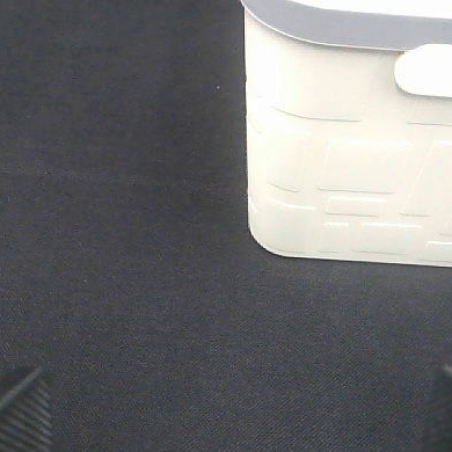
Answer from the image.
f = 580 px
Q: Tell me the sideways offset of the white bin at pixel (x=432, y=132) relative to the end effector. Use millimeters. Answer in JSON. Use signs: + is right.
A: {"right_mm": 107}
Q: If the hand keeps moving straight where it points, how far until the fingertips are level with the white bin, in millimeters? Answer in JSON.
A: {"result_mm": 209}
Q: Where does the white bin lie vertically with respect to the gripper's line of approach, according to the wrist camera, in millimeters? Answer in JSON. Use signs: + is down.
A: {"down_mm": -24}
